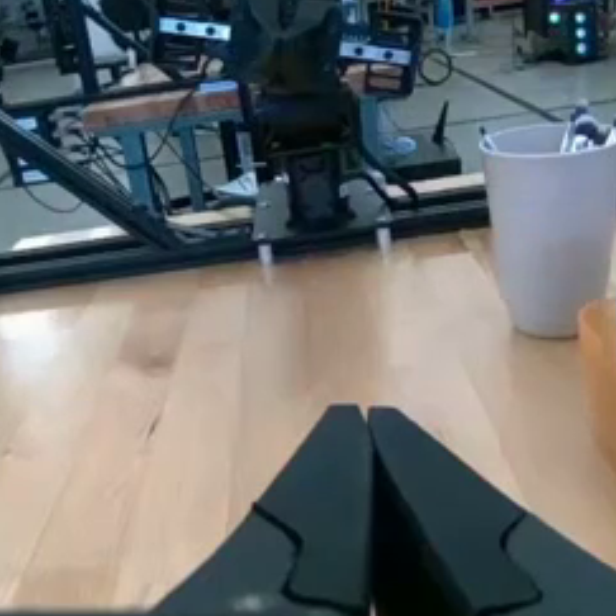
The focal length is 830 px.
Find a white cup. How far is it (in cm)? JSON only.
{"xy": [546, 226], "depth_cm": 49.5}
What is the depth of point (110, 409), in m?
0.523
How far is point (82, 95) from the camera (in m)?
2.130
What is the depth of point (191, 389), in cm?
53.3
